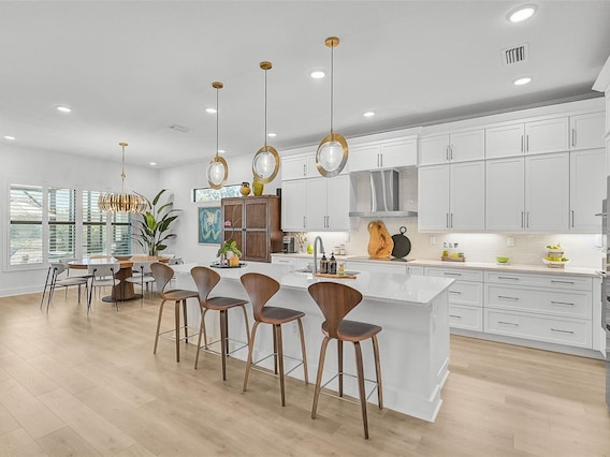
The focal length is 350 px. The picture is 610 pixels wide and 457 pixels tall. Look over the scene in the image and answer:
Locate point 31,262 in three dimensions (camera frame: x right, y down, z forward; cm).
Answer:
(-545, 67, 672)

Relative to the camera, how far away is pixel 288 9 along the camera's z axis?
8.16 feet

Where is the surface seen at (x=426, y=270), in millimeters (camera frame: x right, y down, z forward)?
(1583, 552, 4587)

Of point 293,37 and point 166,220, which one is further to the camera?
point 166,220

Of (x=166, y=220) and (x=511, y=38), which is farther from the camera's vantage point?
(x=166, y=220)

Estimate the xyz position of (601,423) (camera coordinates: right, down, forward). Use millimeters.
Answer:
(2079, 1366, 2516)

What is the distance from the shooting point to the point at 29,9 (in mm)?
2451

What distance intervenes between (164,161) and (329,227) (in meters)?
4.62

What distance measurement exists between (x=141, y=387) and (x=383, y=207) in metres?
3.88

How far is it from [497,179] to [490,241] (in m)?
0.87

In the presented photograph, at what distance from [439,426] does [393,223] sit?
342 centimetres

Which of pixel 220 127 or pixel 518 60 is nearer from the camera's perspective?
pixel 518 60

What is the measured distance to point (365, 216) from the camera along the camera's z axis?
5.33m

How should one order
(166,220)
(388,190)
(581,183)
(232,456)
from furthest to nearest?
(166,220)
(388,190)
(581,183)
(232,456)

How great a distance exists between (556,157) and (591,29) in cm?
162

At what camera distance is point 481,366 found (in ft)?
11.4

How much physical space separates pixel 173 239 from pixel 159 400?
6.60 metres

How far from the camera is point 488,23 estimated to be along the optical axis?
106 inches

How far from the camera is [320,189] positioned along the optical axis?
5.86 m

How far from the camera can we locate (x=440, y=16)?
8.56ft

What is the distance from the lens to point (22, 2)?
239 centimetres

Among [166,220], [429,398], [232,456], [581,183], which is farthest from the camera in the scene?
[166,220]

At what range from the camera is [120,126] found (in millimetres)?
5236
